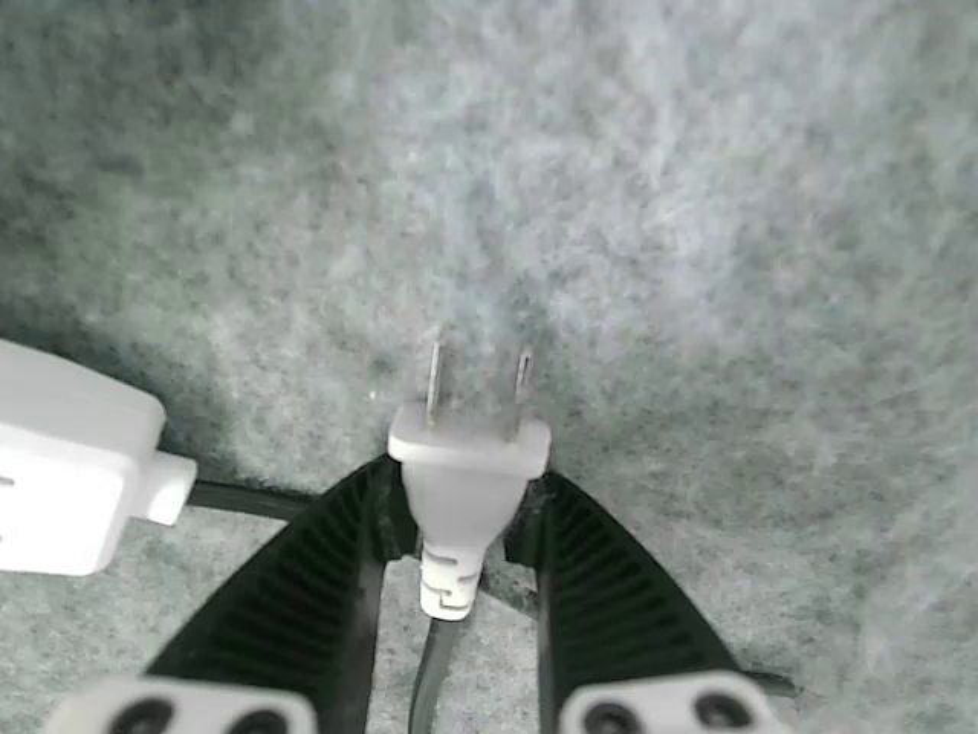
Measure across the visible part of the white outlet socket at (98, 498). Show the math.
True span ~ 3.2 cm
Opposite edges: (98, 373), (98, 571)
Apparent span = 571 - 373 = 198 px
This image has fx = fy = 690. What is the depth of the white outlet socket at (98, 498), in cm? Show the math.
Distance = focal length * true span / apparent span = 690 * 3.2 / 198 = 11.2 cm
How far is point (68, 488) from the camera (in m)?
0.105
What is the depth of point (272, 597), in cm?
9.2
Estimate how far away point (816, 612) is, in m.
0.139
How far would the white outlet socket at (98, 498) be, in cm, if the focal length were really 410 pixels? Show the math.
Distance = focal length * true span / apparent span = 410 * 3.2 / 198 = 6.6 cm
